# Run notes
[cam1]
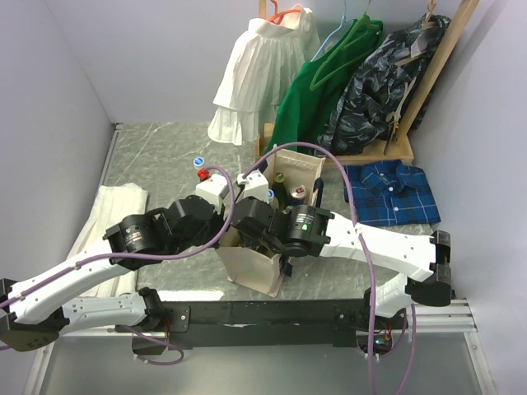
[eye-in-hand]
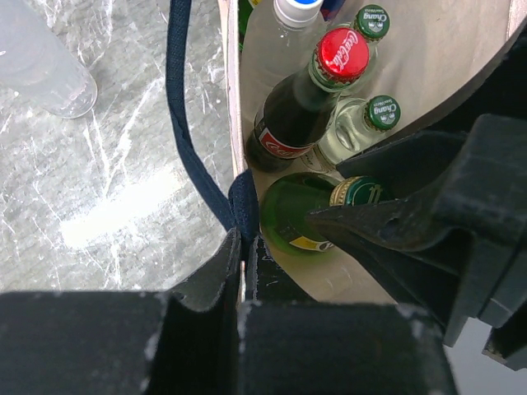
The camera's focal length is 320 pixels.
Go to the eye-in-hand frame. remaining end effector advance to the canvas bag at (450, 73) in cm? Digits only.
14.2
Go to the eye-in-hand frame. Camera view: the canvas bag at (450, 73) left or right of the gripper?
right
